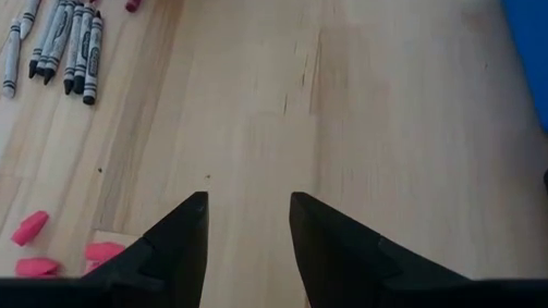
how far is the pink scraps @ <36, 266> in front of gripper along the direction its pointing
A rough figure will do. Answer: 3 in
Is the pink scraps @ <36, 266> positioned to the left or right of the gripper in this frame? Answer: left
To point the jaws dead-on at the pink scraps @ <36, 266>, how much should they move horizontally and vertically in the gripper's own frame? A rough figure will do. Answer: left: 5 in; down: 3 in
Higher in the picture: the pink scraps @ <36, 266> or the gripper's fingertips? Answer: the gripper's fingertips
